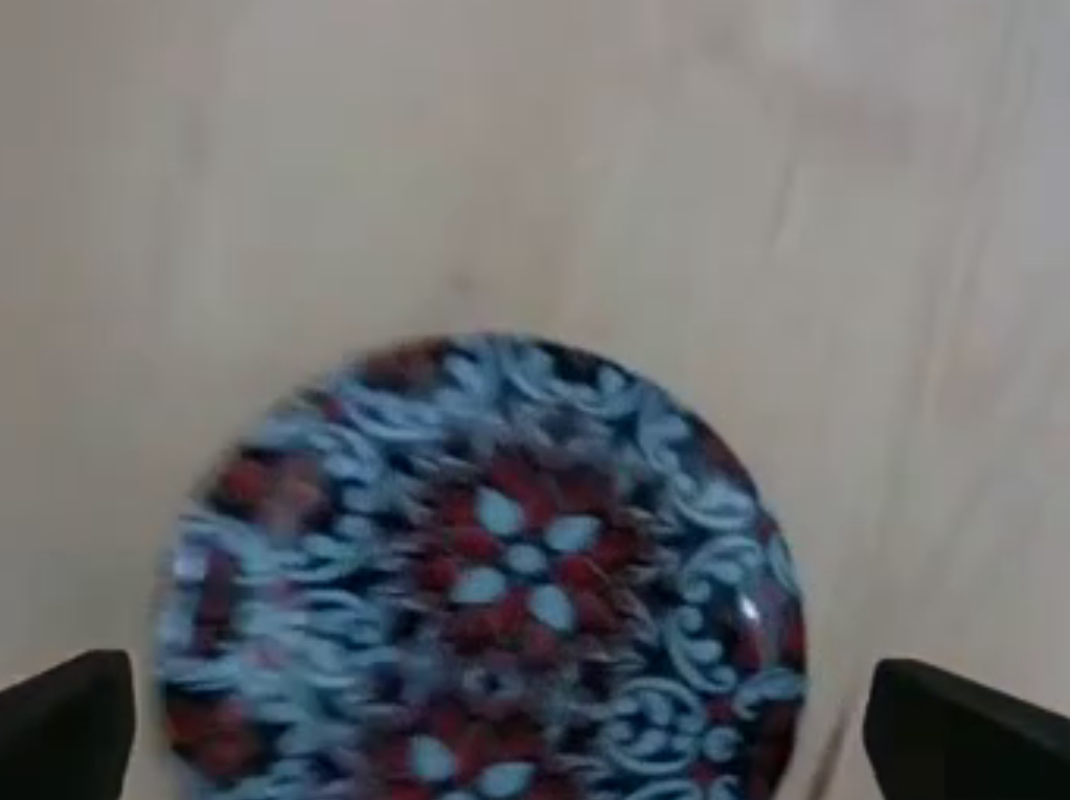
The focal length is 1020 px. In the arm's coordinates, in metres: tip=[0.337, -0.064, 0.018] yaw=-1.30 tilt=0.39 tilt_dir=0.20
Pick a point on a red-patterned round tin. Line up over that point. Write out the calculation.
Red-patterned round tin: at (475, 654)
Where the gripper would land: (495, 698)
Gap right in the picture ≈ -0.003 m
Gap up in the picture ≈ 0.006 m
Picture right, in the arm's axes = (cos(yaw), sin(yaw)) = (cos(-1.30), sin(-1.30)) = (0.267, -0.964)
Picture up, in the arm's axes = (-sin(yaw), cos(yaw)) = (0.964, 0.267)
Move = gap right × picture right + gap up × picture up = -0.003 × (0.267, -0.964) + 0.006 × (0.964, 0.267) = (0.005, 0.004) m
Goal = tip + move = (0.337, -0.064) + (0.005, 0.004) = (0.342, -0.060) m
Length of the move = √(0.005² + 0.004²) = 0.006 m
Lined up before moving (within 0.02 m)? 0.006 < 0.02, so yes
